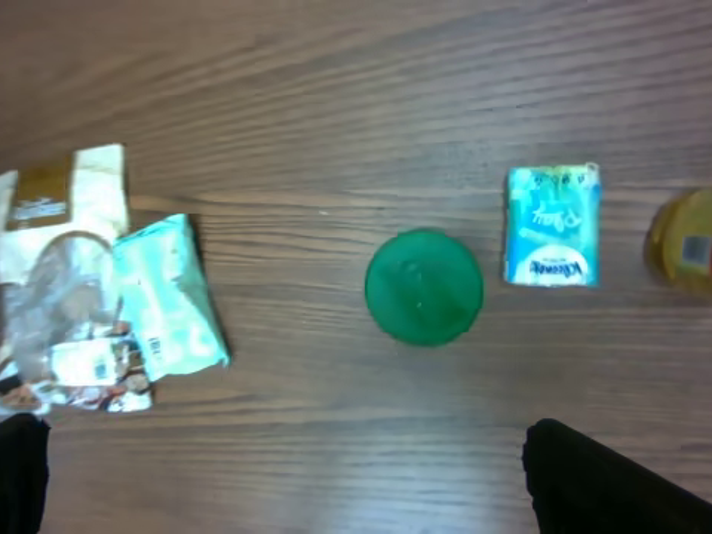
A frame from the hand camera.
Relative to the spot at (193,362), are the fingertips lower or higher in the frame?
lower
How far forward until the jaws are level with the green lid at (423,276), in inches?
6.5
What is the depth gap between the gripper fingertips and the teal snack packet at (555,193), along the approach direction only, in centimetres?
21.3
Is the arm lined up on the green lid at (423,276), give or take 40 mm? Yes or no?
no
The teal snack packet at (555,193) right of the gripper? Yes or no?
yes
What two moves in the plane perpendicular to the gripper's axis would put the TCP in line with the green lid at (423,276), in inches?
2.6 right; 1.7 down
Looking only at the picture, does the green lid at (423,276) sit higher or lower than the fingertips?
higher
